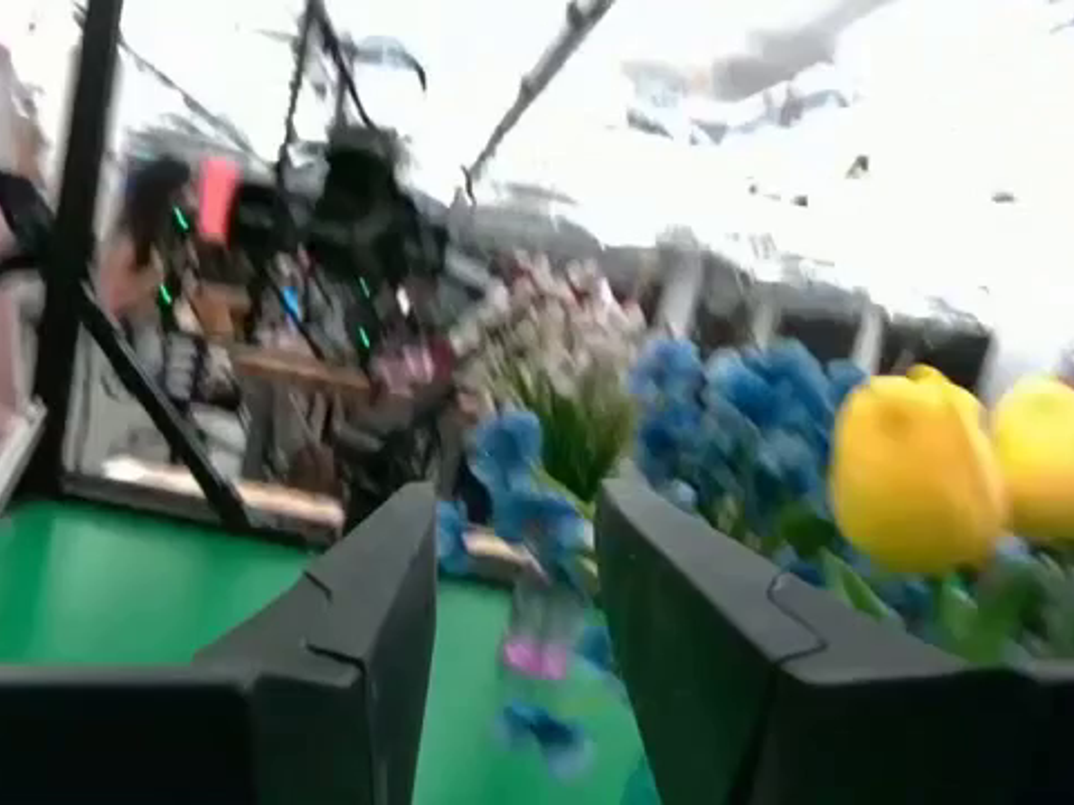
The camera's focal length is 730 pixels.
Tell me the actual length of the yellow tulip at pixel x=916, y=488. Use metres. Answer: 0.047
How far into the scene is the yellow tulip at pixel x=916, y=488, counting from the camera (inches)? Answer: 6.3
